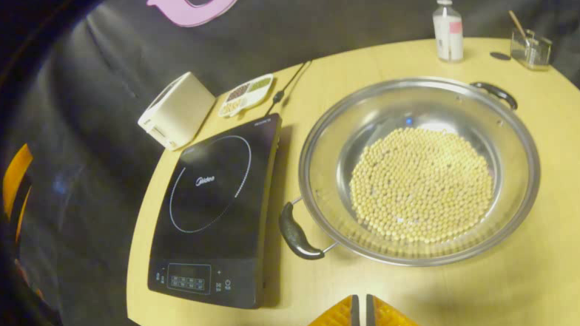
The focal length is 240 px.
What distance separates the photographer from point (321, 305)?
0.794ft

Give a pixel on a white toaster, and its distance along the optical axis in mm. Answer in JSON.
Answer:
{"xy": [176, 109], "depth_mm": 613}

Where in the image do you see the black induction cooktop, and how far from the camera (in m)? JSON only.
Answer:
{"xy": [214, 212], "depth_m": 0.349}

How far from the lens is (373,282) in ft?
0.755

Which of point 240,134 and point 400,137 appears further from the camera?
point 240,134

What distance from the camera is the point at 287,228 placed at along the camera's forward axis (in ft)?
0.857

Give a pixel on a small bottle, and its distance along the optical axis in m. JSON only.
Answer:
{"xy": [448, 29], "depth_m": 0.341}

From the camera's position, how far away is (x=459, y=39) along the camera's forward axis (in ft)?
1.152

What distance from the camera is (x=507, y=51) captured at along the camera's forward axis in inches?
14.59

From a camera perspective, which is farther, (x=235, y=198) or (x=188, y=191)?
(x=188, y=191)

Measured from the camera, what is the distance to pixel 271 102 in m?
0.600

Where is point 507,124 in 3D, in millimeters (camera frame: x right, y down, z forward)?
(252, -69, 197)

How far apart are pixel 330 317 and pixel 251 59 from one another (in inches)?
29.45

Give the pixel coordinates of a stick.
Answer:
[517, 22]

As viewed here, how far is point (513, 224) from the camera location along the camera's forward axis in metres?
0.140

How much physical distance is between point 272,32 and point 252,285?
2.198ft

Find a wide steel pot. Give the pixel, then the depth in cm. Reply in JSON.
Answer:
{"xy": [420, 170], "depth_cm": 28.6}

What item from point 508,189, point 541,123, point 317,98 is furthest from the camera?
point 317,98

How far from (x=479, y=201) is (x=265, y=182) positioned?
0.289m

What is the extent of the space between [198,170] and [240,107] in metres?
0.262

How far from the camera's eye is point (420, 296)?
0.192 meters

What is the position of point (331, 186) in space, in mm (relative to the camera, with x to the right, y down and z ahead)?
(57, 37, 321)
